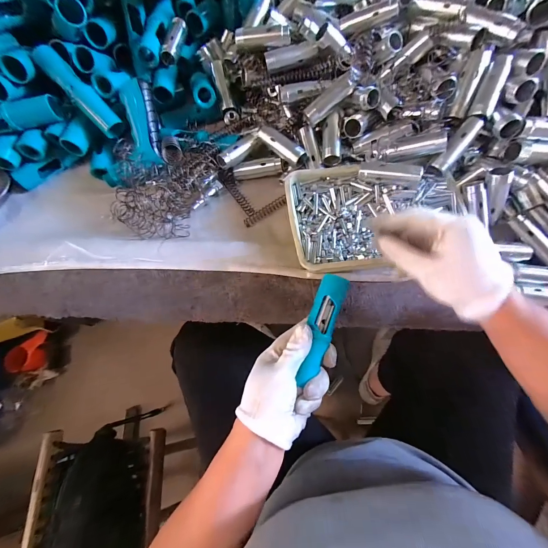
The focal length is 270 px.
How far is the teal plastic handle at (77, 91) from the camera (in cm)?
35.4
